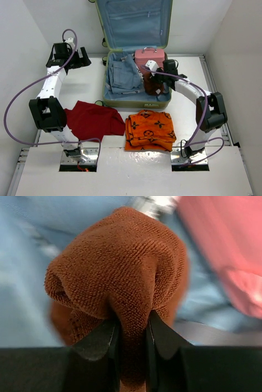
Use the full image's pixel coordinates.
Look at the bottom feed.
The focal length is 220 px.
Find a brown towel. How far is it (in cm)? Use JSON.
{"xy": [122, 264], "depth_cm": 10.4}
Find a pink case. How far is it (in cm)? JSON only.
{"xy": [250, 224], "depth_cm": 18.1}
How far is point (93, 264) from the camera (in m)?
0.107
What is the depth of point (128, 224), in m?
0.122
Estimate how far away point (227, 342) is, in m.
0.228
